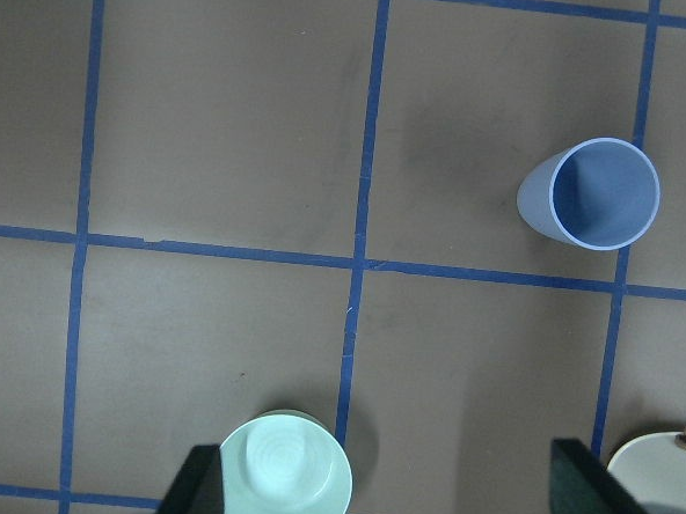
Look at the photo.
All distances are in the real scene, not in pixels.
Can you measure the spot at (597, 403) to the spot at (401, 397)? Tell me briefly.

I'd say 18.1 cm.

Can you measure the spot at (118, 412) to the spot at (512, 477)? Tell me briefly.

I'd say 36.6 cm.

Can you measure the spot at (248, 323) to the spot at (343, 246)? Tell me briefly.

I'd say 11.0 cm.

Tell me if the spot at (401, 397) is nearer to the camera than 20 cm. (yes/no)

No

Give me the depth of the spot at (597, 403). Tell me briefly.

The depth is 49.5 cm.

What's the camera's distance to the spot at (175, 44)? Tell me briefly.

The camera is 46.5 cm from the spot at (175, 44).

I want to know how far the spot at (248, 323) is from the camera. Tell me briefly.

I'd estimate 48.4 cm.

